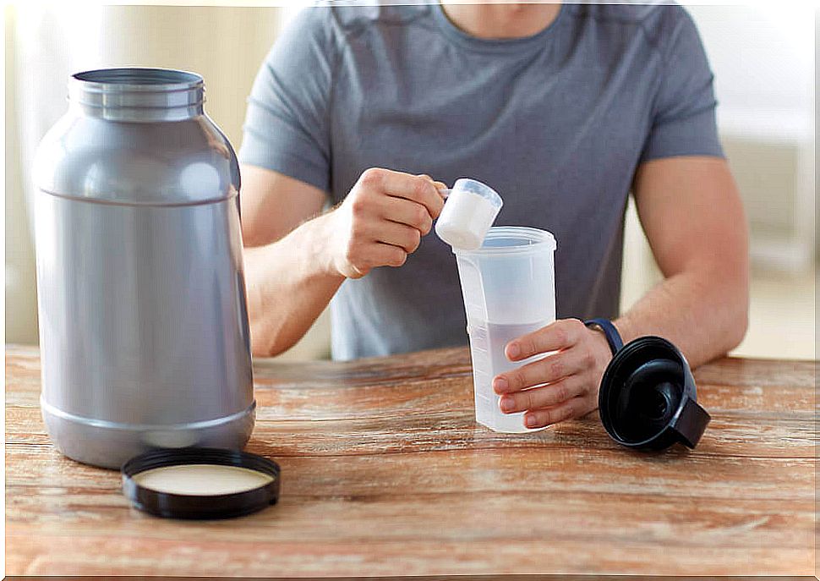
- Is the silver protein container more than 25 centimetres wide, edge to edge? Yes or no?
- no
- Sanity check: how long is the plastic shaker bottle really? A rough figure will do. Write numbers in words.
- seventeen centimetres
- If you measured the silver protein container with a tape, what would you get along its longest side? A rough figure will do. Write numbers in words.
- twenty-eight centimetres
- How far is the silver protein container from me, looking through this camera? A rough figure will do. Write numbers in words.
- one hundred nine centimetres
